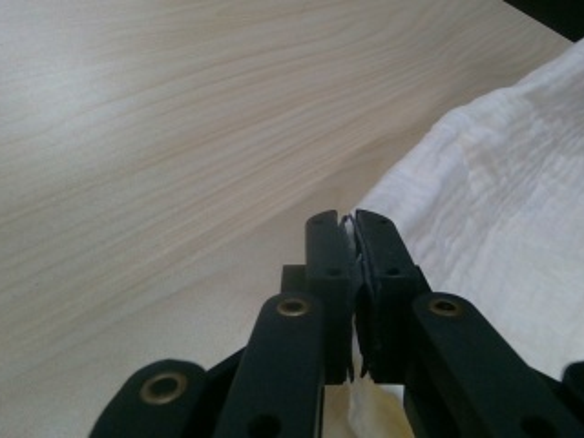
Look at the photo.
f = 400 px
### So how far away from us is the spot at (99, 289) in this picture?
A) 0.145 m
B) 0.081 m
A)

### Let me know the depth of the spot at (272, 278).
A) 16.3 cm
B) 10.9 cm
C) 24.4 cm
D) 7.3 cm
A)

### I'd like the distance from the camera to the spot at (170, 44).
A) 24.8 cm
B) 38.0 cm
A)

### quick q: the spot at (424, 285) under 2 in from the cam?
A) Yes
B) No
B)

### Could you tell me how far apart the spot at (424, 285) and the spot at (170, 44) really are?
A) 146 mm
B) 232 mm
B)

